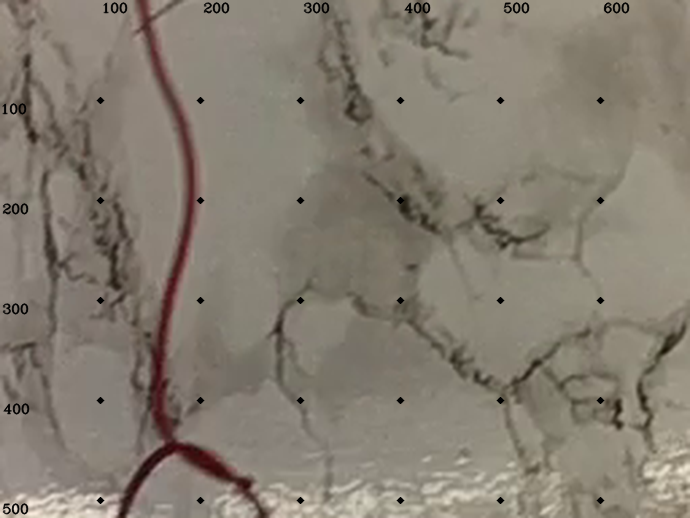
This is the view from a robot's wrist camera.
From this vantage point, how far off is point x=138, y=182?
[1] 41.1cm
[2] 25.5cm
2
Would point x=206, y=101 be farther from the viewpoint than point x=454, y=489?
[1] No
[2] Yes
2
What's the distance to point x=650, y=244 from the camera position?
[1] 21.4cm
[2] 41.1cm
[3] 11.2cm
1
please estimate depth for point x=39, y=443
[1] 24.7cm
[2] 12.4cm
1
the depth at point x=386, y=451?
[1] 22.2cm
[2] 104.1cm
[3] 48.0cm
1
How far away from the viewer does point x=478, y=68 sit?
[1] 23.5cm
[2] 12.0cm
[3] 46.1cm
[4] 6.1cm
1
